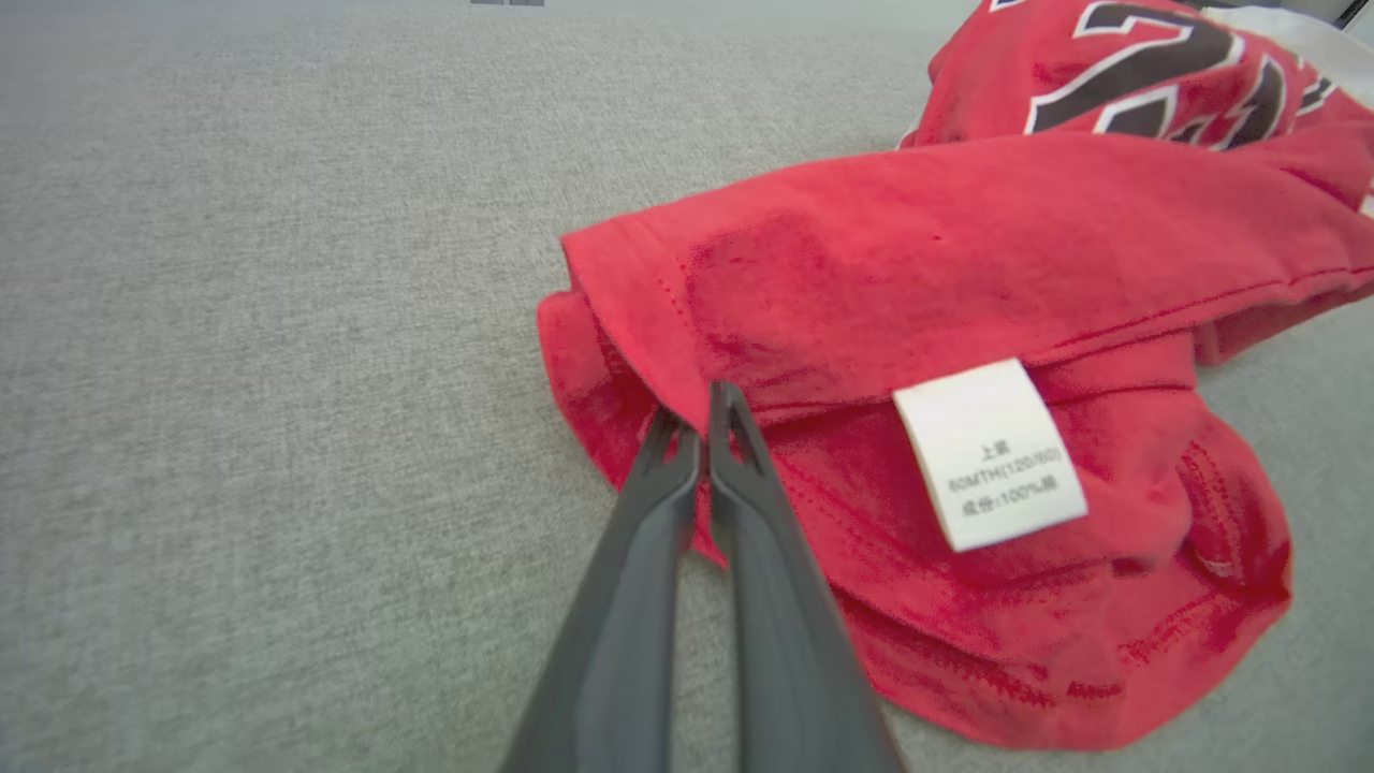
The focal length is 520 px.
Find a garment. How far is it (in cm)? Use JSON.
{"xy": [967, 279], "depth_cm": 10.4}
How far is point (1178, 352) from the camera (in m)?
0.110
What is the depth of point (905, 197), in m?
0.110
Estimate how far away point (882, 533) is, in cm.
11.2
